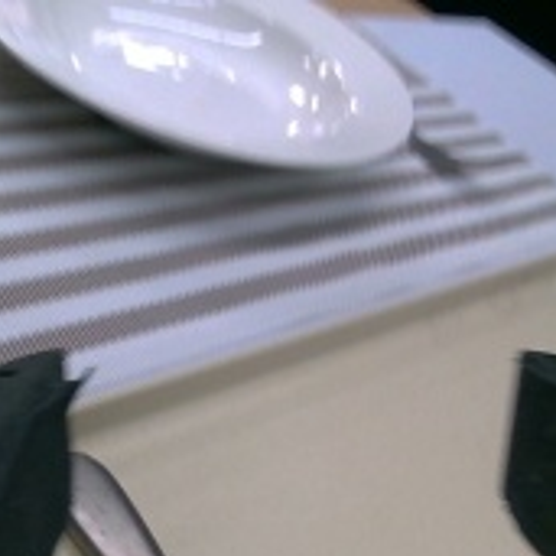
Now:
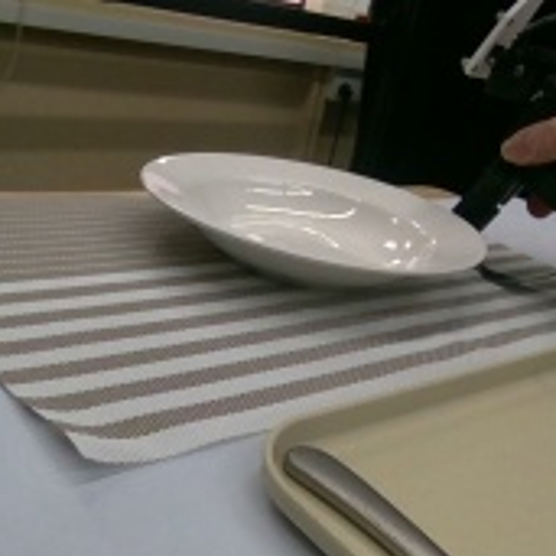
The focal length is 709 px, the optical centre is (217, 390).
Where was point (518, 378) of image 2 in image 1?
[405, 323]
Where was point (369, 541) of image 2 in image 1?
out of view
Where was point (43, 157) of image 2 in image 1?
out of view
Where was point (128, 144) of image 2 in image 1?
out of view
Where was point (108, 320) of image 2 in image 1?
out of view
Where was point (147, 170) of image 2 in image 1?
out of view
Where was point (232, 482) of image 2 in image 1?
out of view
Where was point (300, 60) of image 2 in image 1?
out of view
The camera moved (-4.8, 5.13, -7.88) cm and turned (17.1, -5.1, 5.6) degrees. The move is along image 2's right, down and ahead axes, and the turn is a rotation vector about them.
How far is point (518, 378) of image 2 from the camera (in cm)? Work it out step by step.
Match in image 1: (405, 323)
Lens distortion: small
Corrected for the turn = (405, 323) rotated by (-17.1, 5.1, -5.6) degrees = (480, 515)
Disparity in y = 515 - 378 = 137 px
Pixels from centre = 515 - 390 = 125 px
Depth = (focal length * move down - pixels from centre * move ahead) / disparity = (709 * 5.13 - 125 * (-7.88)) / 137 = (3637.17 - (-985)) / 137 = 4622.17 / 137 = 33.7 cm
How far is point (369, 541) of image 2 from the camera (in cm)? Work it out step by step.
Match in image 1: out of view, so can't triangulate
Estimated depth: about 21.7 cm
